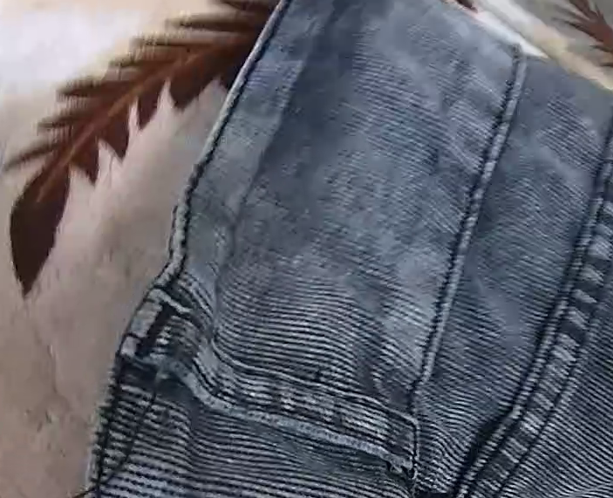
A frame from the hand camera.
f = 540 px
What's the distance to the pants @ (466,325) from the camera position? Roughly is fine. Maybe 0.14 meters.
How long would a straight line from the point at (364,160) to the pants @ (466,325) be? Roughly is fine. I'd say 0.05 meters.
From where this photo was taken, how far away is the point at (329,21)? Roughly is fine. That's 0.16 meters.
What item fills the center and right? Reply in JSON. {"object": "denim garment"}
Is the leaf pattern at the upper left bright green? No, it's brown.
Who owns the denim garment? Can't tell from the photo.
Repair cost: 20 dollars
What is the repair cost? The repair cost is 20 dollars.
